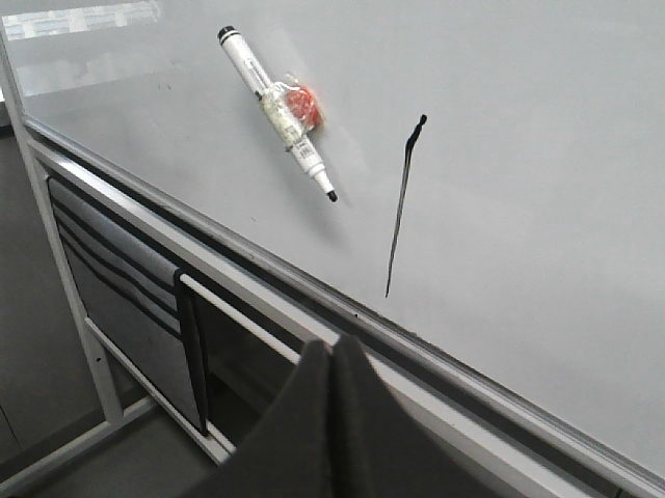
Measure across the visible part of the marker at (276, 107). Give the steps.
Actual size ≈ 13.5 cm
Opposite edges: (226, 27), (336, 201)
Size in pixels = √((336 - 226)² + (201 - 27)²) = 206 px
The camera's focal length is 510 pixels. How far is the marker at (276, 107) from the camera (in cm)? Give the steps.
Depth = focal length × actual size / size in pixels = 510 × 13.5 / 206 = 33.4 cm
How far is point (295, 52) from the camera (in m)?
0.330
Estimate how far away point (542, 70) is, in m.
0.224
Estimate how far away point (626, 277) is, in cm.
23.2
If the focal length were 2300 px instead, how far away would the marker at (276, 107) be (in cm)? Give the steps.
Depth = focal length × actual size / size in pixels = 2300 × 13.5 / 206 = 150.7 cm
